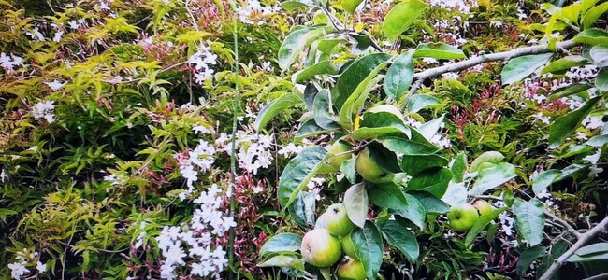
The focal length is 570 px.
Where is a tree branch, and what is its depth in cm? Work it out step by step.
Location: (484, 61)
Edges: (412, 85), (579, 44)
Size in the image = sqrt((579 - 412)**2 + (85 - 44)**2) = 172 px
True size ~ 26.9 cm
Distance = focal length * true size / size in the image = 570 * 26.9 / 172 = 89.1 cm
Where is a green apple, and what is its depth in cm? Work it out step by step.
Location: (321, 248)
Edges: (302, 241), (340, 256)
Size in the image = sqrt((340 - 302)**2 + (256 - 241)**2) = 41 px
True size ~ 5.8 cm
Distance = focal length * true size / size in the image = 570 * 5.8 / 41 = 80.6 cm
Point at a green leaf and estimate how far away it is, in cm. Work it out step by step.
Location: (299, 174)
Edges: (279, 203), (319, 147)
Size in the image = sqrt((319 - 279)**2 + (203 - 147)**2) = 69 px
True size ~ 9.8 cm
Distance = focal length * true size / size in the image = 570 * 9.8 / 69 = 81.0 cm
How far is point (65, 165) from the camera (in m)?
1.24
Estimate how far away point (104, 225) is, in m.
1.17
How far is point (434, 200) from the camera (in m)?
0.87
